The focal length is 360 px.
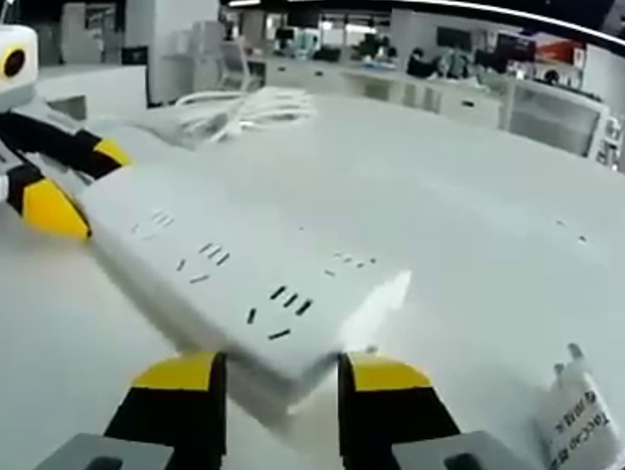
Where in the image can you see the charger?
[576,426]

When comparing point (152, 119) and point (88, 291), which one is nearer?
point (88, 291)

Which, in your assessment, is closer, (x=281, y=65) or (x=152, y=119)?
(x=152, y=119)

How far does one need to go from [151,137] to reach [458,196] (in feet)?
1.262

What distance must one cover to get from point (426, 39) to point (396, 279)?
18.419 feet

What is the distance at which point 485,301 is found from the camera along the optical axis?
19.5cm

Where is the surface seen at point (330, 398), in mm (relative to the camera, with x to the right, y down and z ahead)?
(9, 69, 140)

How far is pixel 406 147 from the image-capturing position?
493mm

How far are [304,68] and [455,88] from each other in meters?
1.190

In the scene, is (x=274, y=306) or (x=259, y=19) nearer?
(x=274, y=306)

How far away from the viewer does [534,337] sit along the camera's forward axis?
16.8cm

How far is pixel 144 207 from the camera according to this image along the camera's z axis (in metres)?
0.203

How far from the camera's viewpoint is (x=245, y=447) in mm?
115

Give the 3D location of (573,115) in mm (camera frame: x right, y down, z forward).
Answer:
(1019, -419, 1046)

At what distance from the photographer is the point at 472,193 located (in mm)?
355

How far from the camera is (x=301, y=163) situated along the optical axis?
38.2 centimetres

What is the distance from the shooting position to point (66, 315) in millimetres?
151

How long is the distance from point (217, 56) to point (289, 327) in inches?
147.17
